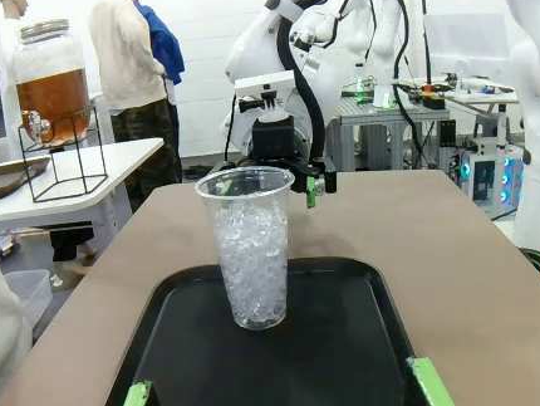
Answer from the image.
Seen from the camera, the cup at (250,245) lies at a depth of 40.6 centimetres.
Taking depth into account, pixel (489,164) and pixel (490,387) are 239.4 centimetres apart.
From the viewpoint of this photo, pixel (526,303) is 43.9 centimetres away.
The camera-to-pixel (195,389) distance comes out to 37.3 centimetres.
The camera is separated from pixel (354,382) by 36.4 centimetres.
